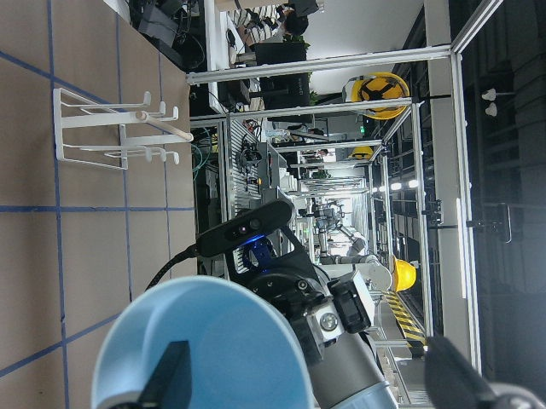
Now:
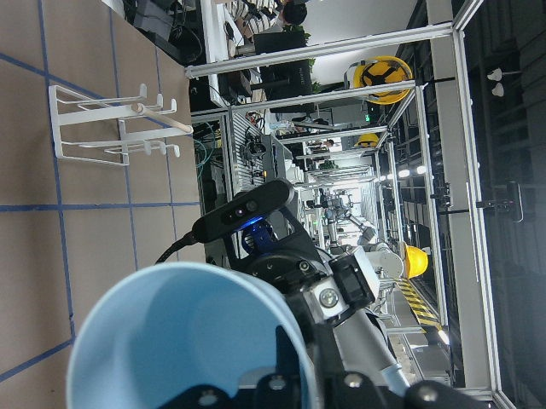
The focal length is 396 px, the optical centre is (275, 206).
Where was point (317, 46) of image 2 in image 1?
[318, 60]
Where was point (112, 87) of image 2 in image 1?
[114, 91]
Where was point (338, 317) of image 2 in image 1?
[335, 339]
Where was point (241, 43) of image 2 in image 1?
[242, 51]
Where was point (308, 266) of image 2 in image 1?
[306, 285]
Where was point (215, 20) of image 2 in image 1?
[218, 27]
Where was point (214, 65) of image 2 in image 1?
[215, 73]
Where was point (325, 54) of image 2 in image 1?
[325, 68]
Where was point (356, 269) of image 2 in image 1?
[354, 295]
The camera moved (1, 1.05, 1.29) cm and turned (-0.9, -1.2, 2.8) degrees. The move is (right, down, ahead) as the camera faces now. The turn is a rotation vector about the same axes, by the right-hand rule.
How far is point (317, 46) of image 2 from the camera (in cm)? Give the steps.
In image 1: (318, 60)
Lens distortion: small
Without the rotation = (318, 60) rotated by (0.9, 1.2, -2.8) degrees = (319, 50)
Disparity in y = 50 - 46 = 4 px, too small to triangulate
Estimated depth: about 131.2 cm
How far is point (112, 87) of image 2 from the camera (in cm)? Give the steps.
In image 1: (114, 91)
Lens distortion: small
Without the rotation = (114, 91) rotated by (0.9, 1.2, -2.8) degrees = (117, 93)
Disparity in y = 93 - 87 = 6 px, too small to triangulate
Estimated depth: about 91.3 cm
